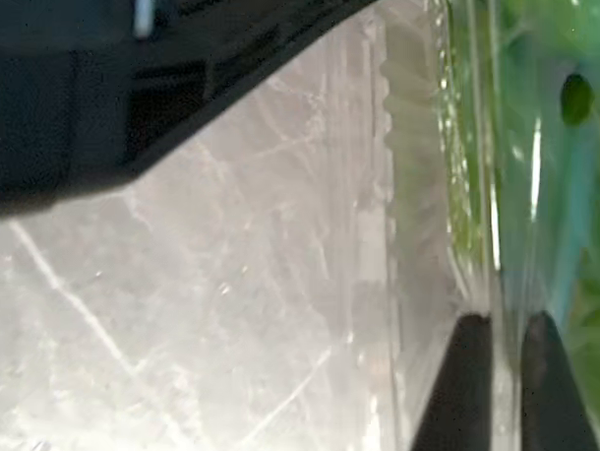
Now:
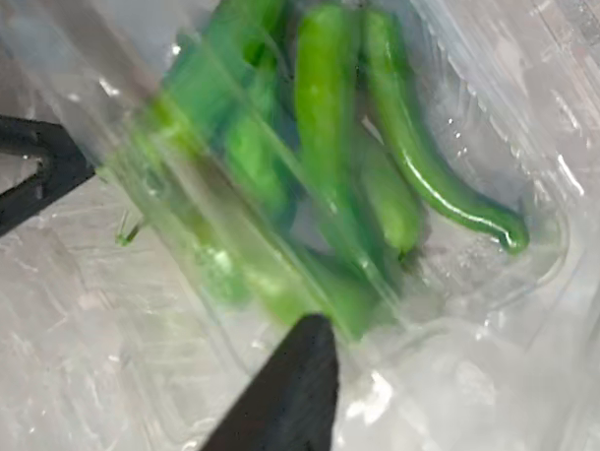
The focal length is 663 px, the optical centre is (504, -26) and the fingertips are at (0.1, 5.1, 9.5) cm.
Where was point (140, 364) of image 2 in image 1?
[392, 233]
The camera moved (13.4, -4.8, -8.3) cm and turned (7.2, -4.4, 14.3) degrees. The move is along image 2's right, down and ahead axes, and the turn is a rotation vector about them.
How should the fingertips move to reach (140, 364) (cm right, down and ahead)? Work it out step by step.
Same point in image 1: (392, 233)
Lens distortion: small
Without the rotation = (392, 233) rotated by (-7.2, 4.4, -14.3) degrees = (520, 347)
Parallax in x = 520 - 140 = 380 px
Pixels from centre = 520 - 504 = 16 px
Depth = (focal length * move right - pixels from centre * move ahead) / parallax = (663 * 13.4 - 16 * (-8.3)) / 380 = (8884.2 - (-132.8)) / 380 = 9017 / 380 = 23.7 cm
Right of the camera: about -13.0 cm
Down from the camera: about 13.0 cm
From the fingertips = (right, down, depth) - fingertips = (-13.0, 13.0, 23.7) - (0.1, 5.1, 9.5) = (-13.1, 7.9, 14.2) cm
If I closed now, would that point be between the fingertips? no
